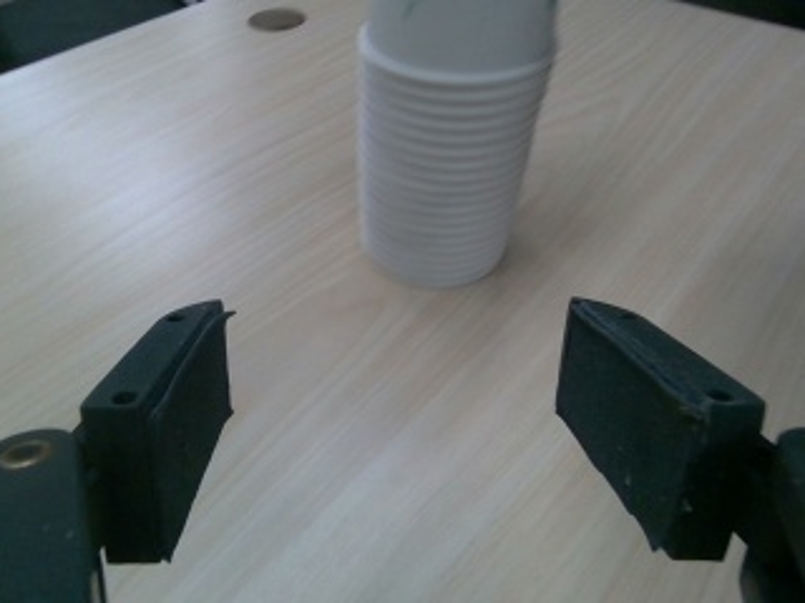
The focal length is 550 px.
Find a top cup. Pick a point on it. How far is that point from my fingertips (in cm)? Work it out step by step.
Where the fingertips would meet: pixel (389, 338), depth ≈ 11.4 cm
Top cup: pixel (461, 36), depth ≈ 17.2 cm
Ahead = object depth - fingertip depth = 17.2 - 11.4 = 5.8 cm
Right of the fingertips ≈ 2.8 cm
Down from the fingertips ≈ -9.2 cm
Distance = √(ahead² + right² + down²) = √(5.8² + 2.8² + (-9.2)²) = 11.2 cm
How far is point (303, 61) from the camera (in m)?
0.412
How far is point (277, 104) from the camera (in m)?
0.370
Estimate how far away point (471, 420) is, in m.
0.210
